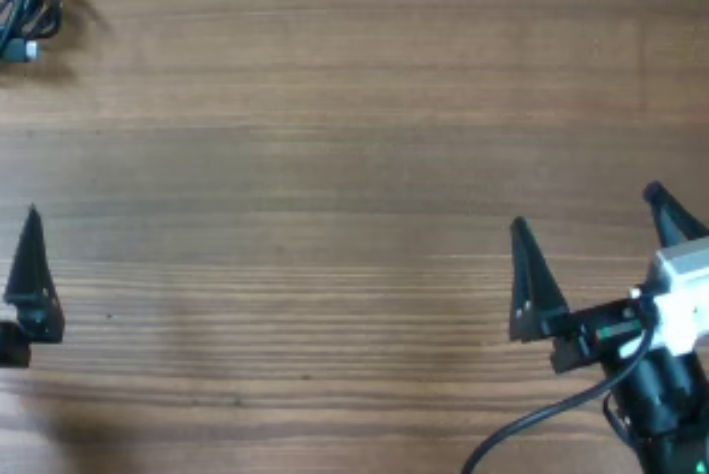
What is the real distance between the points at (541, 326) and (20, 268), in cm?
33.1
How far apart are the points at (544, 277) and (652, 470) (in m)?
0.132
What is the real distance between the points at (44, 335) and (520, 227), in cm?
32.4
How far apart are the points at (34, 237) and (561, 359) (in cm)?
35.5
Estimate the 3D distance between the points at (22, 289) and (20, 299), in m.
0.007
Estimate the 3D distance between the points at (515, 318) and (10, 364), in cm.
33.7
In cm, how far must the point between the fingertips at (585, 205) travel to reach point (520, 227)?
5.2
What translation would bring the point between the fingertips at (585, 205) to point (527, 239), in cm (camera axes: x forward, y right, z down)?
-2.3, -4.5, 2.1
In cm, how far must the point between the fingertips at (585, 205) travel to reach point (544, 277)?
7.4
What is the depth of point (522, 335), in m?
0.708
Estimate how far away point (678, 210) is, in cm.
72.0
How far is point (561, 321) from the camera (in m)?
0.674
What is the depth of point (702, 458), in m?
0.591
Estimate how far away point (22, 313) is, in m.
0.710
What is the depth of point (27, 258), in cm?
71.5
